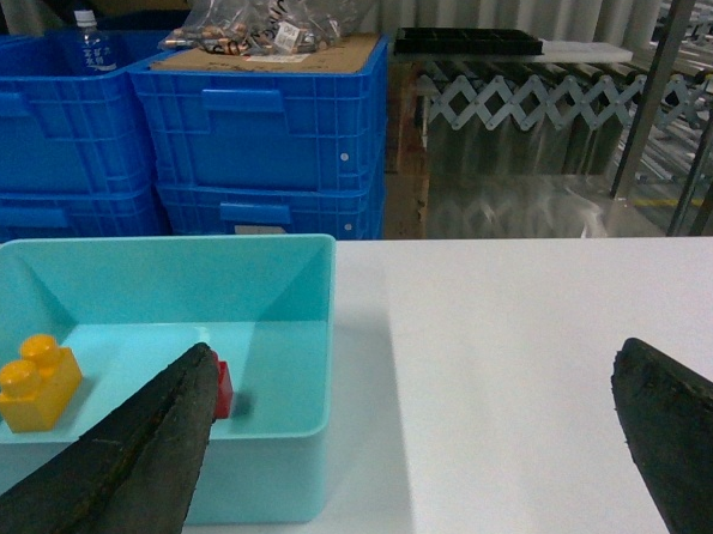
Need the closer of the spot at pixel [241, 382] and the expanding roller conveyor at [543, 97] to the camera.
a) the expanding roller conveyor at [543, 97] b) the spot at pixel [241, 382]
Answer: b) the spot at pixel [241, 382]
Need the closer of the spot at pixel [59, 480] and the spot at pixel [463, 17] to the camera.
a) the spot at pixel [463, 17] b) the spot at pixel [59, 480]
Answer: b) the spot at pixel [59, 480]
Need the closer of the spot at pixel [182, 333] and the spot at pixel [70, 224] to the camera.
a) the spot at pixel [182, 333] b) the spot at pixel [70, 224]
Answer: a) the spot at pixel [182, 333]
